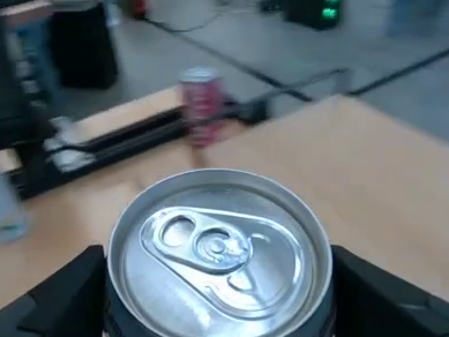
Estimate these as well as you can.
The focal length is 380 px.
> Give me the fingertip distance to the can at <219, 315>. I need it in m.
The gap is 0.026 metres.
